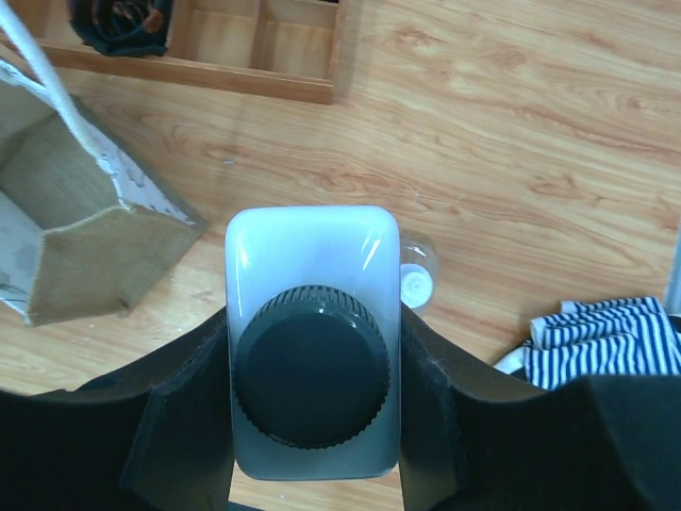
So how far away from us is the white-capped bottle at (417,279) in this picture?
Answer:
about 0.273 m
What distance separates point (54,48) from the camera?
Answer:
about 0.419 m
what is distance of the striped cloth at (607,341) to the camera
Answer:
about 0.412 m
Q: distance between the white-capped bottle at (417,279) and point (618,131)?
Answer:
about 0.384 m
Pick the farther one: point (60,200) or the pale bottle at (311,267).
Answer:
point (60,200)
